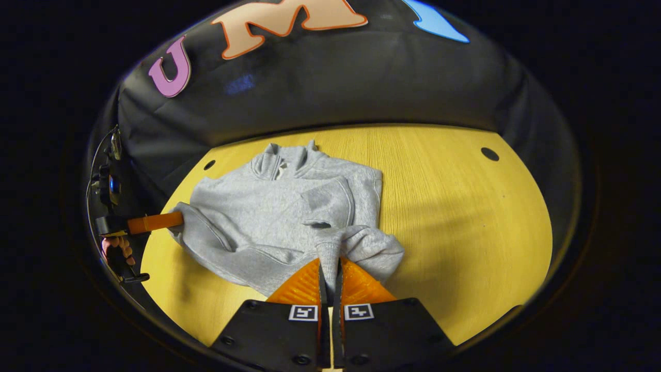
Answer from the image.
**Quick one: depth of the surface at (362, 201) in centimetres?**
22.7

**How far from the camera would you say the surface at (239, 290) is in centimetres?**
17.0

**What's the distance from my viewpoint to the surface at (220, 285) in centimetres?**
17.5

